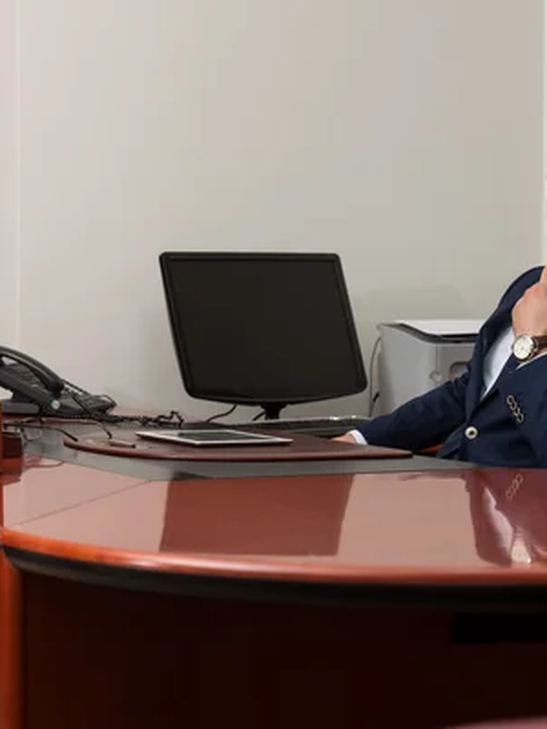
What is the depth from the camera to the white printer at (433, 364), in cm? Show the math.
Opposite edges: (374, 359), (470, 359)
Real span parallel to the image plane ~ 26.7 cm
Apparent span = 470 - 374 = 96 px
Focal length ~ 1360 px
Distance from the camera = focal length * real span / apparent span = 1360 * 26.7 / 96 = 378.2 cm
